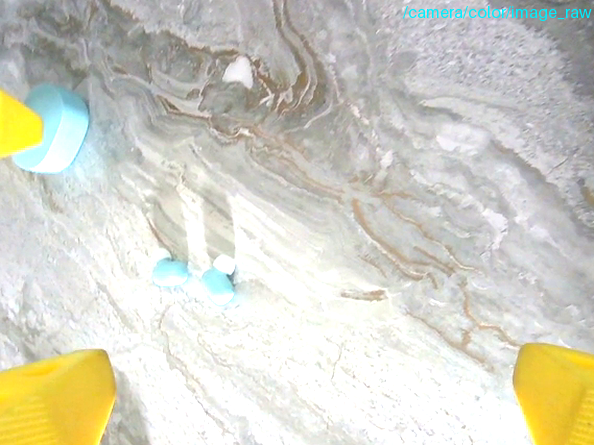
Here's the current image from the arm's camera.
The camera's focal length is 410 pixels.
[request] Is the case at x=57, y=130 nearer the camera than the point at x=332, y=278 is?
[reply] No.
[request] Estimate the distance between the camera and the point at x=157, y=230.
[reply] 26.2 centimeters.
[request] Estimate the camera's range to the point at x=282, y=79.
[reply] 23.3 centimeters.
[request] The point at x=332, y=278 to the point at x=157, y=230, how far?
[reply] 11.9 centimeters.
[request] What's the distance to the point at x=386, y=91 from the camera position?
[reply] 21.1 centimeters.
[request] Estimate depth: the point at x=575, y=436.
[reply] 7.4 centimeters.
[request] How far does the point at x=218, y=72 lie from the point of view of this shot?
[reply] 24.9 centimeters.
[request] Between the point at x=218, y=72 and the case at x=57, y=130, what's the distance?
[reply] 11.2 centimeters.
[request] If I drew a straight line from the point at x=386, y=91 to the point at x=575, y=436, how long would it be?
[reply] 17.5 centimeters.
